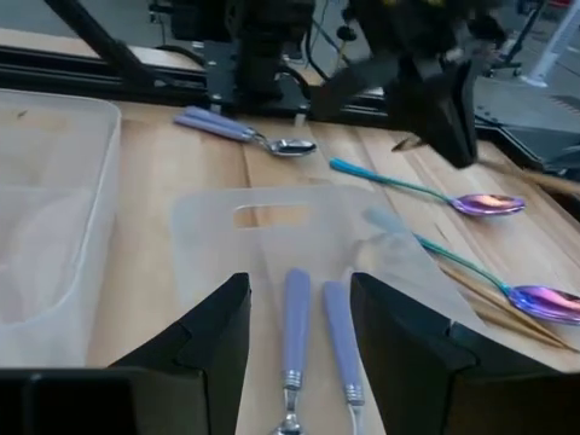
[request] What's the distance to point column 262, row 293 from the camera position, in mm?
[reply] 294 millimetres
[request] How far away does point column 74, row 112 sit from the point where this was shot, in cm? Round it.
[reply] 42 centimetres
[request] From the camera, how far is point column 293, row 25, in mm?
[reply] 442 millimetres
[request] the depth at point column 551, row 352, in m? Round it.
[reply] 0.32 metres
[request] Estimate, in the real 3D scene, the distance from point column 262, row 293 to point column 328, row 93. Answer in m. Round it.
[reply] 0.15 metres
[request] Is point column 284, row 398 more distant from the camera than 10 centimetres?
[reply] Yep
